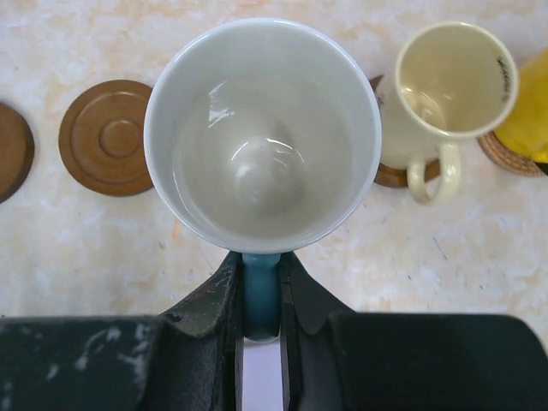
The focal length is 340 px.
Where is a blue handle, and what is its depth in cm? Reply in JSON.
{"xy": [261, 282], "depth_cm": 11.8}
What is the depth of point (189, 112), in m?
0.13
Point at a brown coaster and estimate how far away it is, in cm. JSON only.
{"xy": [101, 149], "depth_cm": 30.5}
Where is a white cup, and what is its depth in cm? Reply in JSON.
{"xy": [263, 133], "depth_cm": 15.9}
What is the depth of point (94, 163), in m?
0.30
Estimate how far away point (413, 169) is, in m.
0.28
